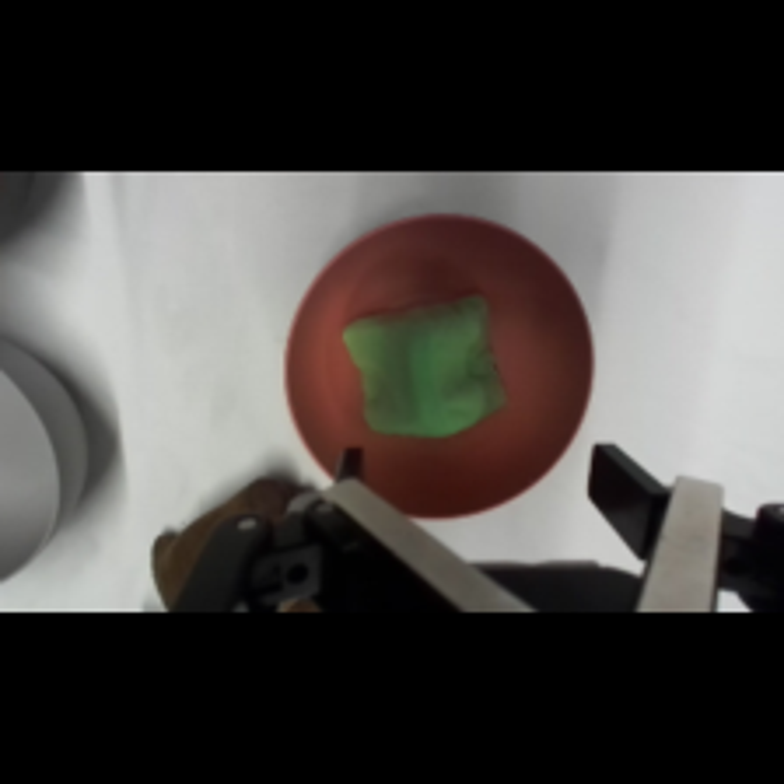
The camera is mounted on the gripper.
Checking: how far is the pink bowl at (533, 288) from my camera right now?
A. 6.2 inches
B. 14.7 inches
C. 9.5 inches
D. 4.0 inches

C

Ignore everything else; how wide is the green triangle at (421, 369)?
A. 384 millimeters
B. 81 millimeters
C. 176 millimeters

B

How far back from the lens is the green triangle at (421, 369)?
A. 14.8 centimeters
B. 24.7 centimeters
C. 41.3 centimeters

B

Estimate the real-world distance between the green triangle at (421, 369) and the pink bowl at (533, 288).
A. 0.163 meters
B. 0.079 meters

B

